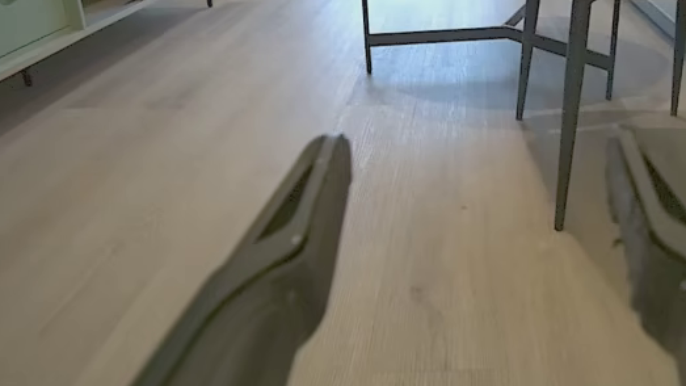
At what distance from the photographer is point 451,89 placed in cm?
172.5

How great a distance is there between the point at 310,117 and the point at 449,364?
90.9cm

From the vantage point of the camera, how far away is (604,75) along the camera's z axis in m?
1.699

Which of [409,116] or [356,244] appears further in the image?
[409,116]

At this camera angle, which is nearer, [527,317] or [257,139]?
[527,317]

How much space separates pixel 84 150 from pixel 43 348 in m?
0.698

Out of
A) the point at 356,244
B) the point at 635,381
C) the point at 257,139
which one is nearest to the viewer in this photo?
the point at 635,381

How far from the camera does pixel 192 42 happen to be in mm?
2351

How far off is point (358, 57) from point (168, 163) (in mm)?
760

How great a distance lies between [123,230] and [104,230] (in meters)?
0.037

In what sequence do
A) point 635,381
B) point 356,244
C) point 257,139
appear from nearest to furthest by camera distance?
point 635,381
point 356,244
point 257,139

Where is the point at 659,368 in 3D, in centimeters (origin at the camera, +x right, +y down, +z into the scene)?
(39.9, 22.9, 80.5)

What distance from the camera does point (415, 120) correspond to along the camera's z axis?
5.184 ft

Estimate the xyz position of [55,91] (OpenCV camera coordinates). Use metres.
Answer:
(-0.804, -0.302, 2.022)

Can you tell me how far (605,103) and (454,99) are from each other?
39.6 centimetres

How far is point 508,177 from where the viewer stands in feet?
4.205

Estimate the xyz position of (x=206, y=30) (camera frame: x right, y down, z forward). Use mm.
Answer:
(-506, -609, 2499)

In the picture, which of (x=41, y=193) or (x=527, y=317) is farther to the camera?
(x=41, y=193)

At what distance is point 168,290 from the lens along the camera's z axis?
3.697 ft

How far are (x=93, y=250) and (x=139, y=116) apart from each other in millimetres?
618

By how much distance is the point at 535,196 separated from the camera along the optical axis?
1206mm

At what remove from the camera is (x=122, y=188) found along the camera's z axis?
1.456 meters

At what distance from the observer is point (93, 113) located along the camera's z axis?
1.841m
